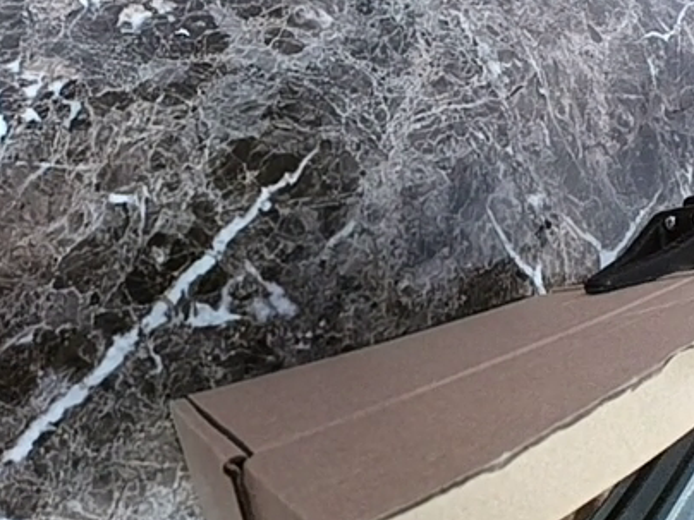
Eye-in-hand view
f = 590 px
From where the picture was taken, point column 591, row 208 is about 339 millimetres away.
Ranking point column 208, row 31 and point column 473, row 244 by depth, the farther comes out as point column 473, row 244.
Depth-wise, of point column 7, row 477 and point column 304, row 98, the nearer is point column 7, row 477.
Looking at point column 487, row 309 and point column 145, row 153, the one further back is point column 487, row 309.
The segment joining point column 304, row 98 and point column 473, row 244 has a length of 107 millimetres.
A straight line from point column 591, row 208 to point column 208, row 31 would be 242 millimetres long.
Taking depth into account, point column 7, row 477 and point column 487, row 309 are 220 millimetres apart.
